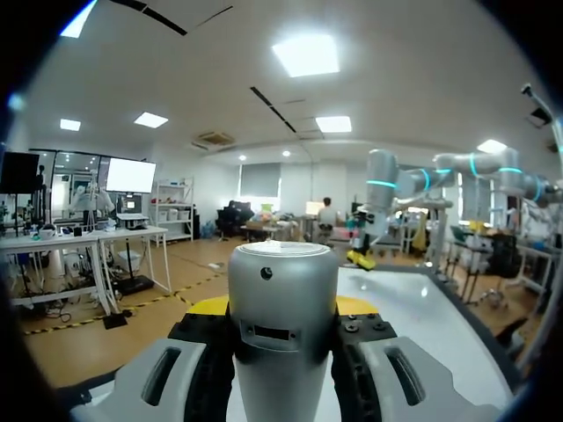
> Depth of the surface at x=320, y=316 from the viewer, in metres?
About 0.07m.
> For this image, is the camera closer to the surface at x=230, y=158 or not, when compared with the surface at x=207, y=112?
Nope.
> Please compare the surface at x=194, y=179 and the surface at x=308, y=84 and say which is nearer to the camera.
The surface at x=308, y=84.
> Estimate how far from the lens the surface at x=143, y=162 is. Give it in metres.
About 1.59m.
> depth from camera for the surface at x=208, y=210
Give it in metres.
About 5.42m.
